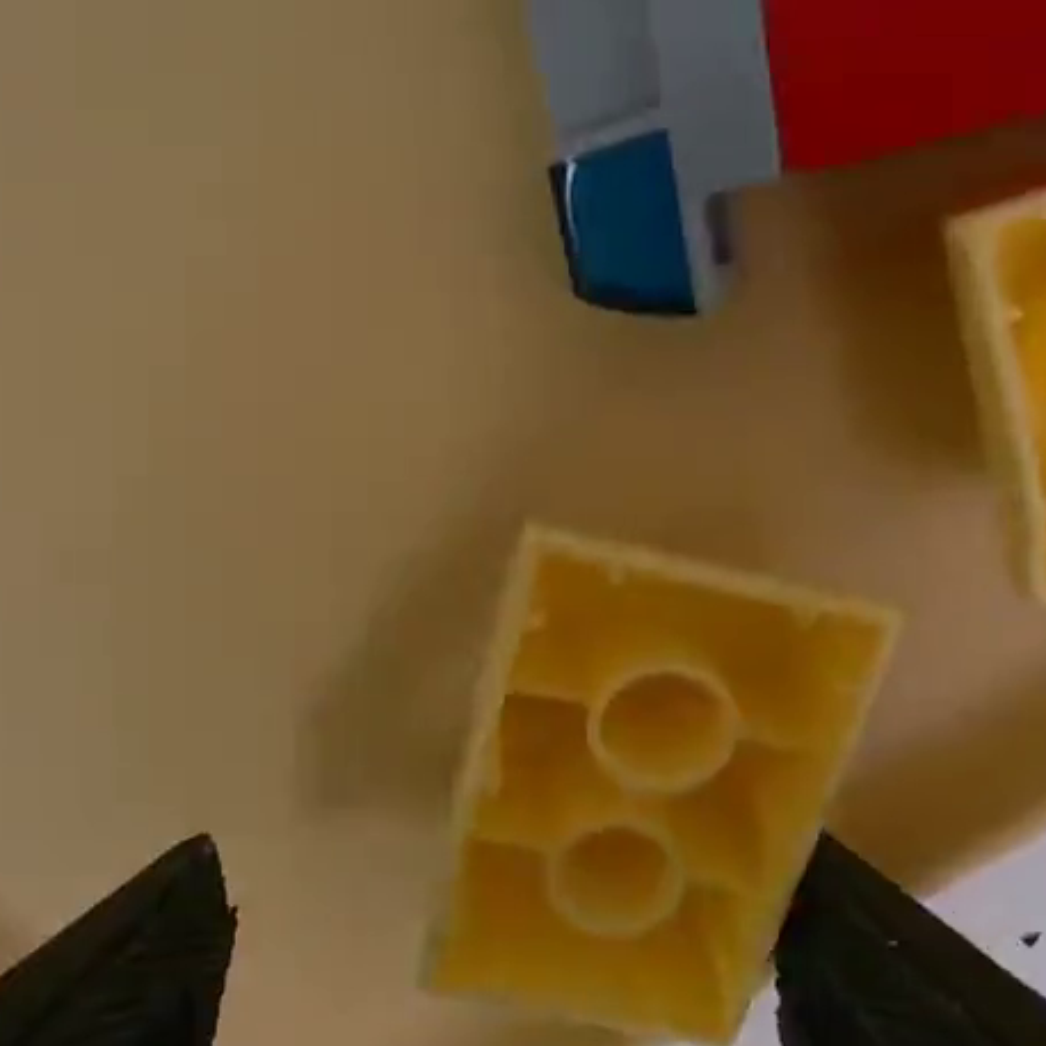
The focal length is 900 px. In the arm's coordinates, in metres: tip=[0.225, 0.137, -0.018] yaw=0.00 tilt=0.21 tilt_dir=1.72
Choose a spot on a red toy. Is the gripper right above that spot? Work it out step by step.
Red toy: pixel (992, 65)
Where the gripper would land: (501, 880)
Gap right in the picture ~ 0.036 m
Gap up in the picture ~ 0.075 m
Picture right, in the arm's axes = (cos(yaw), sin(yaw)) = (cos(0.00), sin(0.00)) = (1.000, 0.000)
Picture up, in the arm's axes = (-sin(yaw), cos(yaw)) = (0.000, 1.000)
Move = gap right * picture right + gap up * picture up = 0.036 * (1.000, 0.000) + 0.075 * (0.000, 1.000) = (0.036, 0.075) m
New position = tip + move = (0.225, 0.137) + (0.036, 0.075) = (0.261, 0.212) m
Distance to move = sqrt(0.036**2 + 0.075**2) = 0.083 m
Lined up (within 0.02 m)? 0.083 >= 0.02, so no
